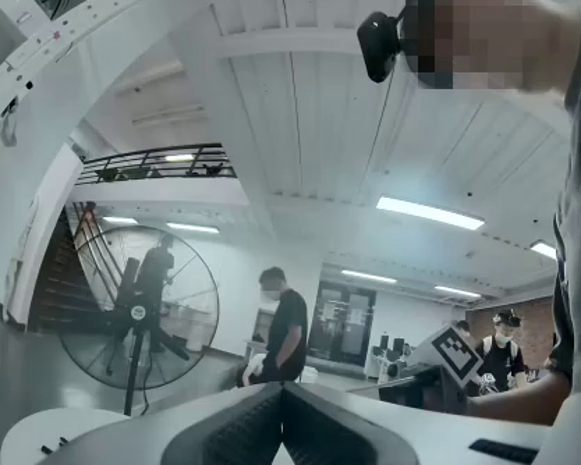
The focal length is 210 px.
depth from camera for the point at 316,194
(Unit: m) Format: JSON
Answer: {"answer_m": 2.887}
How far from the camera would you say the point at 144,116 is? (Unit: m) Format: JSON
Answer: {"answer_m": 4.890}
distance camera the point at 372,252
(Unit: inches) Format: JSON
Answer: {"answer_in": 161.9}
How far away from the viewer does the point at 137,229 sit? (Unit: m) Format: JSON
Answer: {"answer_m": 0.826}
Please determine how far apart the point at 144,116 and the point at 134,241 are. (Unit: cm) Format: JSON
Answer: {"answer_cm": 624.6}
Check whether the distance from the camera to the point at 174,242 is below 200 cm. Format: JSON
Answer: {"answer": true}
